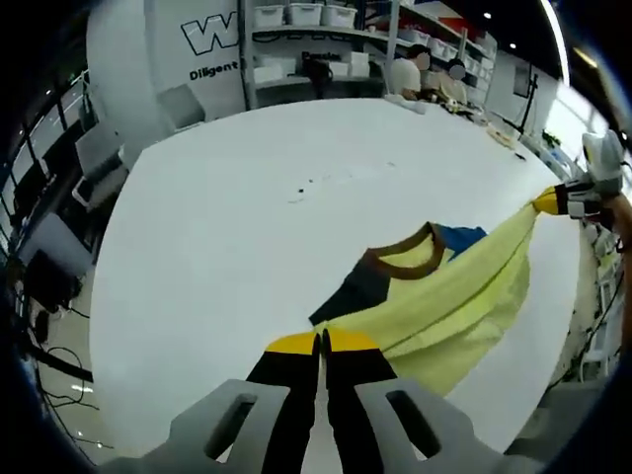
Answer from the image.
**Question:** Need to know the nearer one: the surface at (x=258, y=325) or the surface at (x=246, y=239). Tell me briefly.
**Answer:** The surface at (x=258, y=325) is closer to the camera.

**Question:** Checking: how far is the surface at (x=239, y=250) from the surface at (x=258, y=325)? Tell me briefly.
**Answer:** Straight line: 6.8 centimeters.

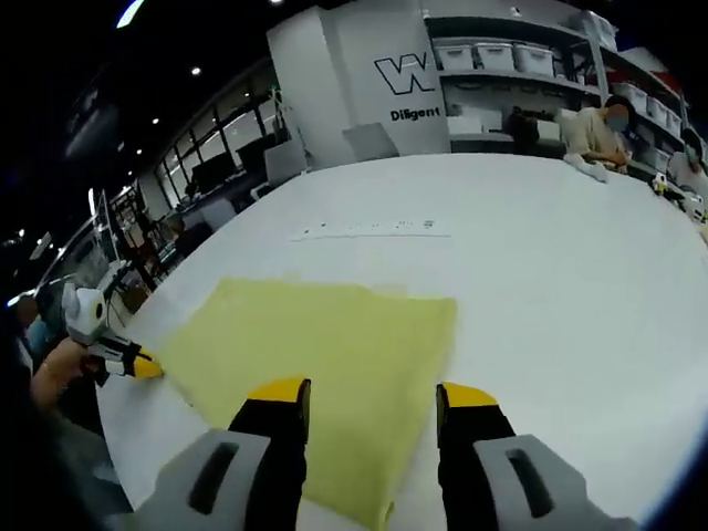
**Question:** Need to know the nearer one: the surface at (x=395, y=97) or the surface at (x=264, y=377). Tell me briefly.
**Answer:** The surface at (x=264, y=377) is closer to the camera.

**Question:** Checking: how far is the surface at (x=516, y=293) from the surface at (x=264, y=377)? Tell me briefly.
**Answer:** Straight line: 26.5 centimeters.

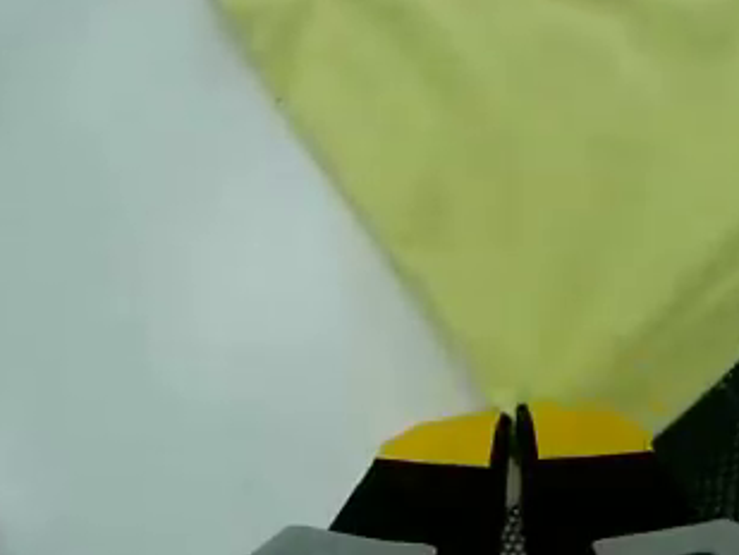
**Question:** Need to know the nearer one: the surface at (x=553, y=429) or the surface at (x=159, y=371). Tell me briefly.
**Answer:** The surface at (x=553, y=429) is closer to the camera.

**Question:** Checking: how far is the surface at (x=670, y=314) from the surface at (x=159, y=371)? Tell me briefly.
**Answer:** Straight line: 15.7 centimeters.

